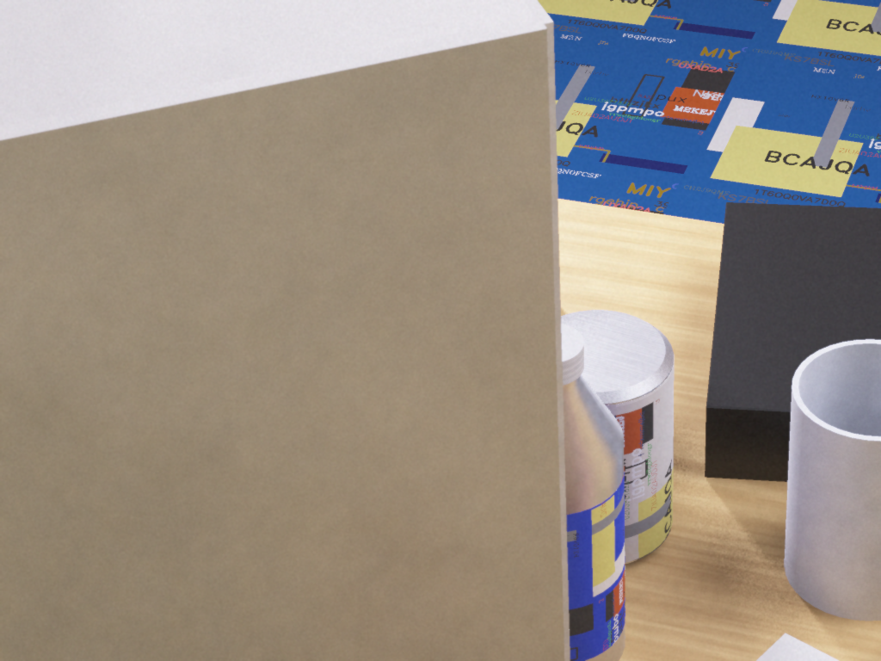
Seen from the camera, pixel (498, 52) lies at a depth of 73.7 cm.
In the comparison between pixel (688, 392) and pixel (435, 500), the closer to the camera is pixel (435, 500).
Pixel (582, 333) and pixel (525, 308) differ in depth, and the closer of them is pixel (525, 308).
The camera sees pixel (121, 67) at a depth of 73.2 cm.
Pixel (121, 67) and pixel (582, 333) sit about 48.2 cm from each other.
